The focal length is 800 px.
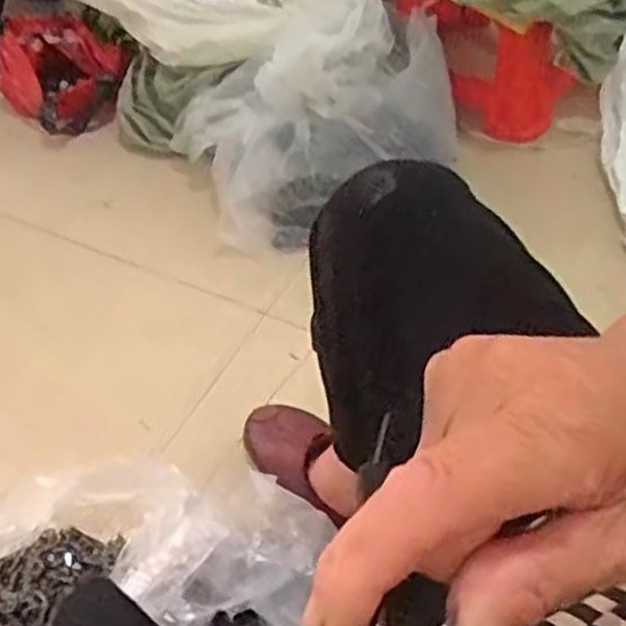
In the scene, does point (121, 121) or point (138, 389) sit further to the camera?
point (121, 121)

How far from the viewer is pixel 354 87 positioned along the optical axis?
45.58 inches

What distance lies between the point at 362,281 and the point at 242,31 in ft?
2.552

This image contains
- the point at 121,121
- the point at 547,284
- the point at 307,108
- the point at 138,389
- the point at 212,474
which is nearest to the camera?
the point at 547,284

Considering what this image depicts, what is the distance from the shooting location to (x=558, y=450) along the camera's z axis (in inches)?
6.53

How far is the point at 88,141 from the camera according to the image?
140.5cm

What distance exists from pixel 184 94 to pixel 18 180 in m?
0.316

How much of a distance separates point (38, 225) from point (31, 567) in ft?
2.029

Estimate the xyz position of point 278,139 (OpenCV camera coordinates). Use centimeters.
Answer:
(-5.1, -26.0, 120.5)

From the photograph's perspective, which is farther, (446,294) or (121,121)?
(121,121)

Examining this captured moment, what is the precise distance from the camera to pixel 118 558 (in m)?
0.874

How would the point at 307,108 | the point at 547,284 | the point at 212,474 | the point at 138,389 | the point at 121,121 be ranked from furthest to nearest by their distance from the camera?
the point at 121,121 > the point at 307,108 > the point at 138,389 > the point at 212,474 > the point at 547,284

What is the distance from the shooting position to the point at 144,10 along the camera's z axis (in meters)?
1.260

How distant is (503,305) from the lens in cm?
53.6

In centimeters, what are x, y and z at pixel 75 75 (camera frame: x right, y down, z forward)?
(-43.2, -43.3, 148.4)

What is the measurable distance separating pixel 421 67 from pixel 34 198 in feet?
2.165

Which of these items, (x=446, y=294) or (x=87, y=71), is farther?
(x=87, y=71)

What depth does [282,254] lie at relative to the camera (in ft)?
3.840

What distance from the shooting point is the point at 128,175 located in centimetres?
132.6

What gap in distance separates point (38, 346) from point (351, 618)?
1.075 metres

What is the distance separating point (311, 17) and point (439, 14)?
205 mm

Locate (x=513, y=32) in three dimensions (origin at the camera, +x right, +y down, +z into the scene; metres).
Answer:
(0.295, -0.412, 1.168)

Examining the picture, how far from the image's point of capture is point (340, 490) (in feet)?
2.595
